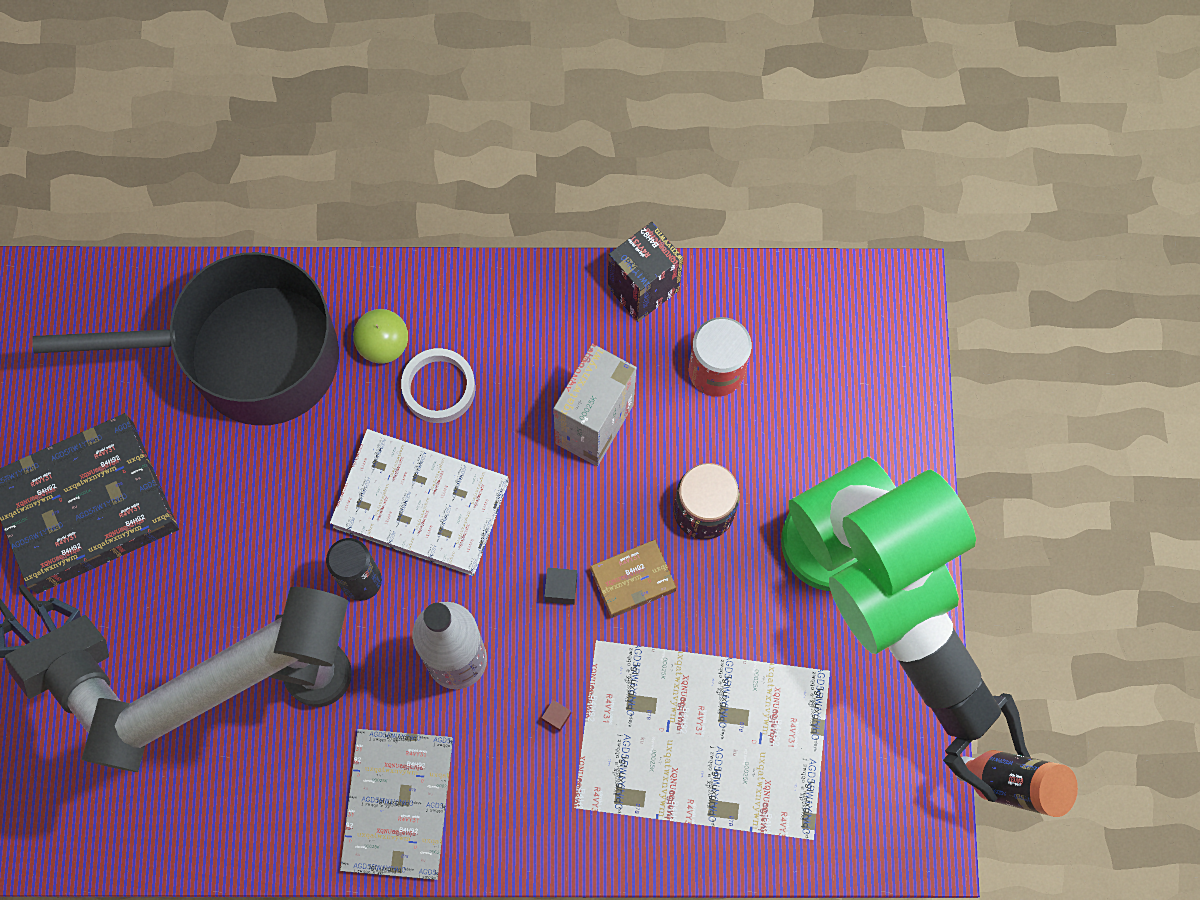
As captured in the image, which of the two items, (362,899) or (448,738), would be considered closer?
(448,738)

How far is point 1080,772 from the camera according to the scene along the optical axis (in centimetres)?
299.6

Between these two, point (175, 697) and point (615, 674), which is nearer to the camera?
point (175, 697)

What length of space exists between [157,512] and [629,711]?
64.5 centimetres

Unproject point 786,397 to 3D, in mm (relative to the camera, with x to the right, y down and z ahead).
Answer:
(245, -69, 2335)

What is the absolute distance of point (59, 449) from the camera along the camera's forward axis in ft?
7.424

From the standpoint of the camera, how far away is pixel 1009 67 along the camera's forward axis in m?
3.353

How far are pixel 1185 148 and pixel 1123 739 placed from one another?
1113 millimetres

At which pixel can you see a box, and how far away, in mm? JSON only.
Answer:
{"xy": [644, 271], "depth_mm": 2253}

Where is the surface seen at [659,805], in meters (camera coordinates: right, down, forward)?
(0.073, 0.439, 2.191)

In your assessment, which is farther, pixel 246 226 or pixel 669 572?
pixel 246 226

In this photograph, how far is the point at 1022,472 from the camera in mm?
3138

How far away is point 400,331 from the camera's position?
230.0 centimetres

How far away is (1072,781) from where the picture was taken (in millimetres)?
2018

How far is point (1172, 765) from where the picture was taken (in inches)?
118.12

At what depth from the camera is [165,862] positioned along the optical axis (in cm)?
217.0

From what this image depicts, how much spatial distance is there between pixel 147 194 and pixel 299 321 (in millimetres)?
1059

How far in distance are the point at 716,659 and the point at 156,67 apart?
177.5 cm
